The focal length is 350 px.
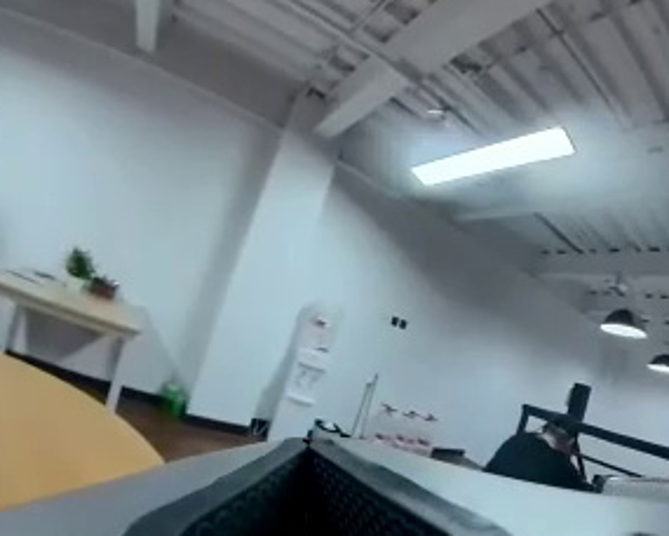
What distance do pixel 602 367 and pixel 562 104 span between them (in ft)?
18.527

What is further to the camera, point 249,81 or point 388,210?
point 388,210

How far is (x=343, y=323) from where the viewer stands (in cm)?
343.6

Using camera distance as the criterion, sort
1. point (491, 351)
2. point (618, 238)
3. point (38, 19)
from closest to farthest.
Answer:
1. point (38, 19)
2. point (618, 238)
3. point (491, 351)

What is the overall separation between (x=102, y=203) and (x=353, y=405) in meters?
2.976

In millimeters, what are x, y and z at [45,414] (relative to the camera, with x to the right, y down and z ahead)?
(-563, 293, 542)

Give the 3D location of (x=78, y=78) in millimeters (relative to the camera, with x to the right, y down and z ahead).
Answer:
(-2009, -1522, 2218)

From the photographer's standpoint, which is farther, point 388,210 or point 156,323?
point 388,210

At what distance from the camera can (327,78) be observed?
2.788 metres

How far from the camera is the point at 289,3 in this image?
62.57 inches

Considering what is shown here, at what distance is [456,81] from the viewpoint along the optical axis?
2.358 m

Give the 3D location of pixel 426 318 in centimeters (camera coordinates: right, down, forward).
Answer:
(102.8, 56.5, 392.3)

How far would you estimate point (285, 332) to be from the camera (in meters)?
2.978

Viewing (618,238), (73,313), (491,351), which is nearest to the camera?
(73,313)

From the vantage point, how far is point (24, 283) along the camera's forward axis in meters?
1.575

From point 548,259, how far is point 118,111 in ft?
17.116

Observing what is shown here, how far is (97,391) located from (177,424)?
0.684 metres

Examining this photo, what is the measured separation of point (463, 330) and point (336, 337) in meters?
1.749

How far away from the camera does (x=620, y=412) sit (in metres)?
4.290

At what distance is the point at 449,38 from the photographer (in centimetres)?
166.1

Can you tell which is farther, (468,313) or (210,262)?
(468,313)

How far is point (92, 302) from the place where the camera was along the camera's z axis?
1.949 m

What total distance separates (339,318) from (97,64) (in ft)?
9.772
